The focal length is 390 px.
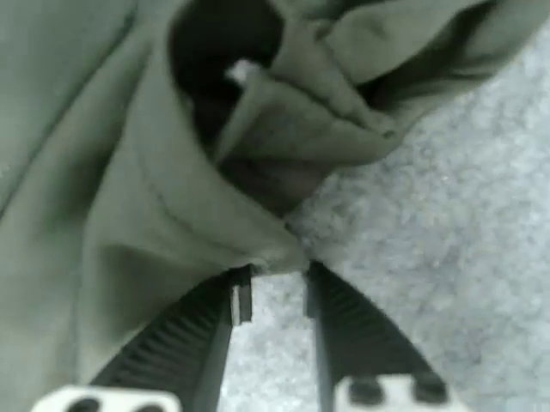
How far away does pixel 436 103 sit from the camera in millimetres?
104

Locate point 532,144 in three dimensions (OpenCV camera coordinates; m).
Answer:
(0.074, -0.018, 0.111)

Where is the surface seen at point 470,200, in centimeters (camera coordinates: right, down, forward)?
(6.0, -0.2, 11.8)

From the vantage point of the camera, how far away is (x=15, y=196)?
0.110 m

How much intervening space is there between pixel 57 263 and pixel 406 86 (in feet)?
0.374

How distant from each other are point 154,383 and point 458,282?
0.100m

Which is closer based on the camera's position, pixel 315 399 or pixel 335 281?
pixel 335 281

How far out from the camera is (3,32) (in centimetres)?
9.3

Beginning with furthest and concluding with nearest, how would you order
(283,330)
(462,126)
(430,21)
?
(283,330) → (462,126) → (430,21)

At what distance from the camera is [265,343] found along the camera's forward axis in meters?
0.139

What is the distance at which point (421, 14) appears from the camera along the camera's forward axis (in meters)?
0.088

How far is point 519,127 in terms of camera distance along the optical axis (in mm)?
109

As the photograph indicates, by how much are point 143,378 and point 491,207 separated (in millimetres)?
108

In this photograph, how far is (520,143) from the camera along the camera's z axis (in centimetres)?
11.1

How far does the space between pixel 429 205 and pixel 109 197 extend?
0.093m

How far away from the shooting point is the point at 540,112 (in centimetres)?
10.8

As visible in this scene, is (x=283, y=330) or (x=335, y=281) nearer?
(x=335, y=281)

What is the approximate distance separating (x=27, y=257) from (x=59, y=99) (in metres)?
0.051

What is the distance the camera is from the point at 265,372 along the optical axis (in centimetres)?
14.5

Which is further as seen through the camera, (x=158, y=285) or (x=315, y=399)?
(x=315, y=399)

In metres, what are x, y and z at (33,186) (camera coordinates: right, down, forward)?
(-0.066, -0.006, 0.107)

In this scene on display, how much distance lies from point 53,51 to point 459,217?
0.121 metres

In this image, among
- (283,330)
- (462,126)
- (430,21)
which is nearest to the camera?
(430,21)
